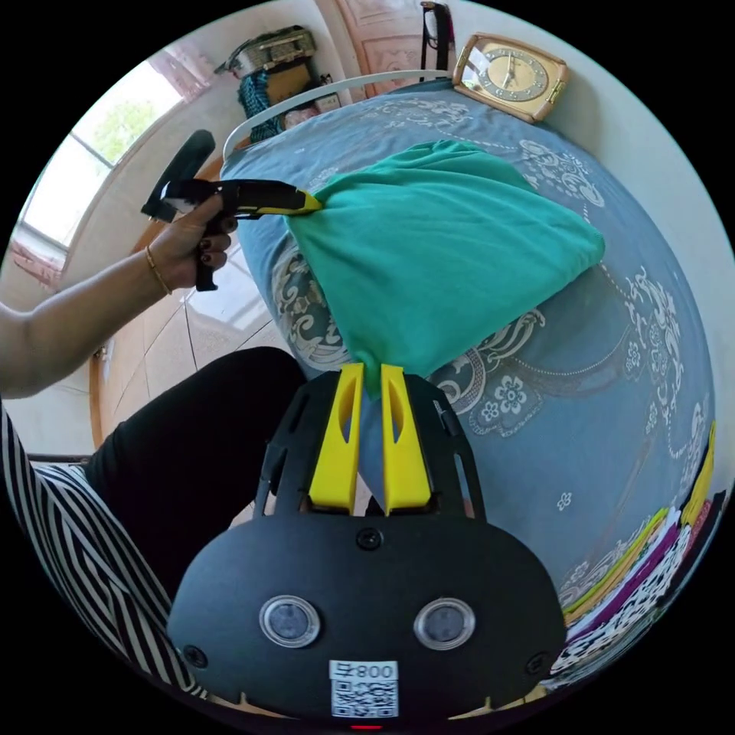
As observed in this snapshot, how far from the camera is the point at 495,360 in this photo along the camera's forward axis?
176 mm

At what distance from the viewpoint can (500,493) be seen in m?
0.157

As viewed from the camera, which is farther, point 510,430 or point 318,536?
point 510,430

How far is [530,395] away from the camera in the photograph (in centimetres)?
16.6

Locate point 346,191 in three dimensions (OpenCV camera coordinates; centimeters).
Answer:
(-2.9, -22.3, 20.9)

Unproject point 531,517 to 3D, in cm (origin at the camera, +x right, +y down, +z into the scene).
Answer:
(16.0, 14.3, 14.5)

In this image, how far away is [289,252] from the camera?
213mm

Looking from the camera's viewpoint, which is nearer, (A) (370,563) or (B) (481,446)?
(A) (370,563)

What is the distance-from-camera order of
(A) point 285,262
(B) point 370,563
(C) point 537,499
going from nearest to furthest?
(B) point 370,563 < (C) point 537,499 < (A) point 285,262

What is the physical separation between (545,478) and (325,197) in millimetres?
400

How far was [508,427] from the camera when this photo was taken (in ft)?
0.545

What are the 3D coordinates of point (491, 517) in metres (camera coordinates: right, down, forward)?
(0.114, 0.135, 0.154)

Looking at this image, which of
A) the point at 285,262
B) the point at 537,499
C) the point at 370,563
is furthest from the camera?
the point at 285,262

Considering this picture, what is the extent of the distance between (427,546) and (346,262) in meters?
0.213

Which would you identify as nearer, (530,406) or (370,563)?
(370,563)

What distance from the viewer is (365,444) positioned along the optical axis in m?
0.179

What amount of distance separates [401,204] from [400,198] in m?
0.011

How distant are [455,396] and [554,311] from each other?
5.88 inches

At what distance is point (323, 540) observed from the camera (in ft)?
0.141

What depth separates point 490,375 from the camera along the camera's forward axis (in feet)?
0.574

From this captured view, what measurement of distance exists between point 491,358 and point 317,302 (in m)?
0.175

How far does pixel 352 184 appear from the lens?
0.684 ft

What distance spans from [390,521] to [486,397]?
160 mm
